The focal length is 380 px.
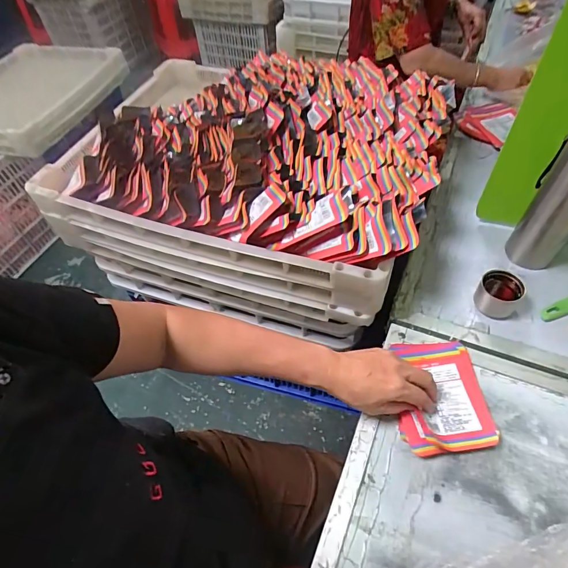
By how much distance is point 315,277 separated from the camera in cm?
57.6

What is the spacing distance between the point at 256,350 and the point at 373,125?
45.1 cm

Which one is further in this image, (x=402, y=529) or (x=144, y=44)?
(x=144, y=44)

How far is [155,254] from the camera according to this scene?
0.68m

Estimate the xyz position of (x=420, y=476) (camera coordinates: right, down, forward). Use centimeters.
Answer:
(17.0, 24.1, 47.3)

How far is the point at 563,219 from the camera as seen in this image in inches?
22.58

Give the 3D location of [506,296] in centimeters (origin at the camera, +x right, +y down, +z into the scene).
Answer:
(33.6, 1.9, 57.0)

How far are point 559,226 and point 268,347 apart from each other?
49.2cm

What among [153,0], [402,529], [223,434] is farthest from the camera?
[153,0]

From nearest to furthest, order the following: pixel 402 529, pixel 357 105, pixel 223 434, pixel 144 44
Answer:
pixel 402 529 → pixel 223 434 → pixel 357 105 → pixel 144 44

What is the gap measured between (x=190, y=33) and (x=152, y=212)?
190.0cm

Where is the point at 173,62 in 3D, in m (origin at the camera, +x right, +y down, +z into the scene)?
(-0.260, -0.521, 0.890)

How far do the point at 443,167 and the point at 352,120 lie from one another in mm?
243

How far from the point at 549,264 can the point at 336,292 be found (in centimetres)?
38.4

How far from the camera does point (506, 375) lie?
543 mm

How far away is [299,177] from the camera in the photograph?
63.4 cm

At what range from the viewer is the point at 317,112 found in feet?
2.22

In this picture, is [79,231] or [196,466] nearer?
[196,466]

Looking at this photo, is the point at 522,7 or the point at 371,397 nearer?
the point at 371,397

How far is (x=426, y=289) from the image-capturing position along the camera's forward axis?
24.97 inches

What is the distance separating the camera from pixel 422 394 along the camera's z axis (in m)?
0.48

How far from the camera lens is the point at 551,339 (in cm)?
56.8

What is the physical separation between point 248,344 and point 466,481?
317 mm
